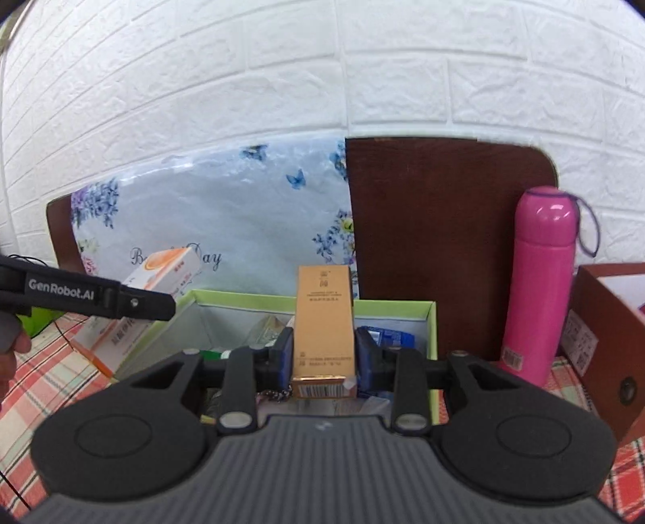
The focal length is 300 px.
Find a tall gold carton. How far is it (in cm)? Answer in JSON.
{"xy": [324, 322], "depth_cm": 13.4}
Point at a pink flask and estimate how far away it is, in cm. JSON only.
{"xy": [539, 282], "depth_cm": 21.1}
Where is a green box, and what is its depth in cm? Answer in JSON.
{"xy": [433, 322], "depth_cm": 24.0}
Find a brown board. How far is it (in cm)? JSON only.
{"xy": [443, 241], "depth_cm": 27.5}
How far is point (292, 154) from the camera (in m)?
0.279
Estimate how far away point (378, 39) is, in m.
0.234
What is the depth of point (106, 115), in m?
0.332
